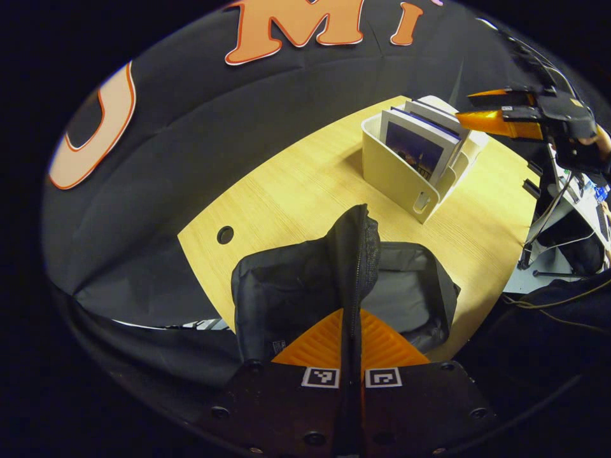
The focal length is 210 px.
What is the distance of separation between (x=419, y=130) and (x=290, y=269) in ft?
1.326

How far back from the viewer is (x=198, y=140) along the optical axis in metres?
0.391

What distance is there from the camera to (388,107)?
0.647 meters

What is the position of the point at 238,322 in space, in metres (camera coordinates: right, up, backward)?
(-0.148, -0.213, -0.365)

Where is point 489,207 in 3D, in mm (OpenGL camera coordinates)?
(532, 79, -412)

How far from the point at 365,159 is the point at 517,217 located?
21.13 inches

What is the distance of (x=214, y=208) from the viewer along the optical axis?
1.971 ft

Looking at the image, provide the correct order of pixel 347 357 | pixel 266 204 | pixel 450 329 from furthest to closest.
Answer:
pixel 266 204 > pixel 450 329 > pixel 347 357

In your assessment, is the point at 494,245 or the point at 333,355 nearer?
the point at 333,355

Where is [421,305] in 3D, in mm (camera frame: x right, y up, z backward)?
(232, -181, -340)

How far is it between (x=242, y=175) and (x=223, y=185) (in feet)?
0.223

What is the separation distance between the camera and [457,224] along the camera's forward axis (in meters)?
0.421

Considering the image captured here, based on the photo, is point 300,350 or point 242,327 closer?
point 300,350

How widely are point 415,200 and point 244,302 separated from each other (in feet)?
1.470

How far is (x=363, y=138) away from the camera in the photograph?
401mm

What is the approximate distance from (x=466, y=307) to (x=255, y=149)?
0.736 meters

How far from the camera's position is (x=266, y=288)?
39.6cm

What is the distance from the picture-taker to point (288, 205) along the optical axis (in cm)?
54.4

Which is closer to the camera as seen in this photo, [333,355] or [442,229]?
[333,355]

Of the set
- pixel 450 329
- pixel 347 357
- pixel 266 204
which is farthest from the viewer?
pixel 266 204

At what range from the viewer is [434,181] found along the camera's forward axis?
0.359 meters

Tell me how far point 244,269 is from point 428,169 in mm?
467

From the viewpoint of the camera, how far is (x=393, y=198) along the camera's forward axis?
0.479 meters
